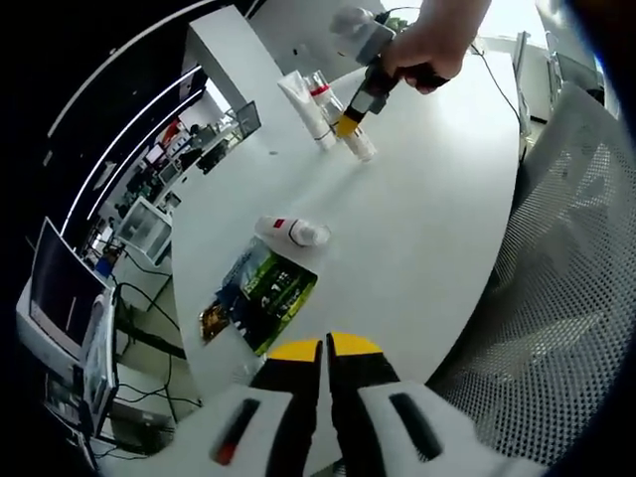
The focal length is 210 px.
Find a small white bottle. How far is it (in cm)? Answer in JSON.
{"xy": [296, 231], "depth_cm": 25.8}
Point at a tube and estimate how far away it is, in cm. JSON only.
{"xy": [292, 84], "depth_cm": 31.4}
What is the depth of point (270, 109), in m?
2.46
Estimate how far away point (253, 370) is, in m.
0.19
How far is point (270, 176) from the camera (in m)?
0.47
